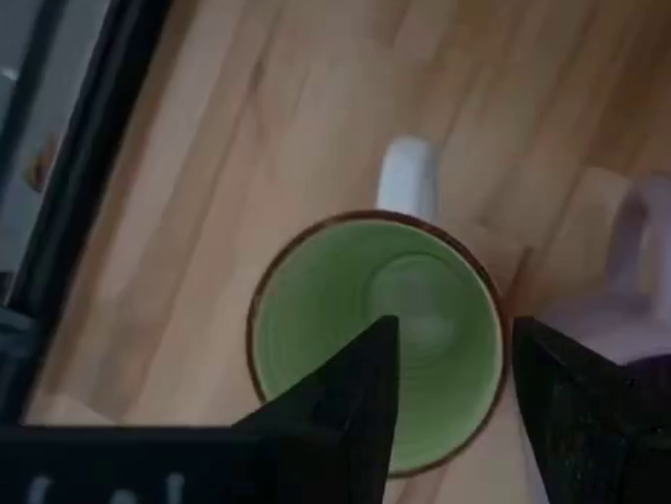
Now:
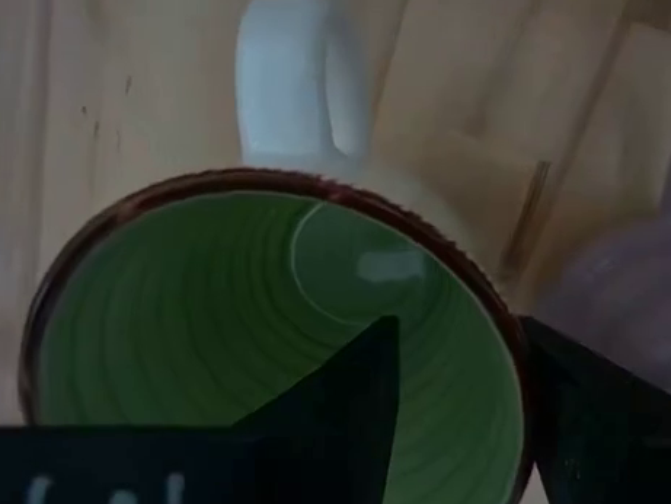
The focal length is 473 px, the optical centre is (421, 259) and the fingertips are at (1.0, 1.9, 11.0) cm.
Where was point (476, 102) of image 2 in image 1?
[488, 205]
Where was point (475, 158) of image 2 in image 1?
[484, 239]
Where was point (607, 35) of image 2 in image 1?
[572, 172]
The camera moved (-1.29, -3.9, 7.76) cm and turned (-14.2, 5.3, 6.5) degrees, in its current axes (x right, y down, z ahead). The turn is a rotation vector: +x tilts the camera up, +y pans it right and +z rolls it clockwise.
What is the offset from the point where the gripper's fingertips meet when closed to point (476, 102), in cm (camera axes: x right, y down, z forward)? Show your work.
Match in image 1: (488, 205)
Lens distortion: small
Without the rotation = (488, 205) rotated by (14.2, -5.3, -6.5) degrees = (433, 76)
Parallax in x = 433 - 476 = -43 px
Pixels from centre = 433 - 421 = 12 px
Depth = (focal length × move right - pixels from centre × move ahead) / parallax = (473 × (-1.29) - 12 × 7.76) / (-43) = (-610.17 - 93.12) / (-43) = -703.29 / (-43) = 16.4 cm
Right of the camera = (x - centre x) × depth / focal length = (476 - 421) × 16.4 / 473 = 1.9 cm
Down from the camera = (y - centre y) × depth / focal length = (102 - 259) × 16.4 / 473 = -5.4 cm
From the fingertips = (right, down, depth) - fingertips = (1.9, -5.4, 16.4) - (1.0, 1.9, 11.0) = (0.9, -7.3, 5.4) cm
Between the fingers? no
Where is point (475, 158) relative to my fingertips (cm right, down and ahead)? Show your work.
Match in image 1: (484, 239)
Lens distortion: small
Without the rotation = (484, 239) rotated by (14.2, -5.3, -6.5) degrees = (432, 114)
Parallax in y = 114 - 158 = -44 px
Pixels from centre = 114 - 259 = -145 px
Depth = (focal length × move down - pixels from centre × move ahead) / parallax = (473 × (-3.9) - (-145) × 7.76) / (-44) = (-1844.7 - (-1125.2)) / (-44) = -719.5 / (-44) = 16.4 cm
Right of the camera = (x - centre x) × depth / focal length = (475 - 421) × 16.4 / 473 = 1.9 cm
Down from the camera = (y - centre y) × depth / focal length = (158 - 259) × 16.4 / 473 = -3.5 cm
From the fingertips = (right, down, depth) - fingertips = (1.9, -3.5, 16.4) - (1.0, 1.9, 11.0) = (0.9, -5.4, 5.4) cm
Between the fingers? no
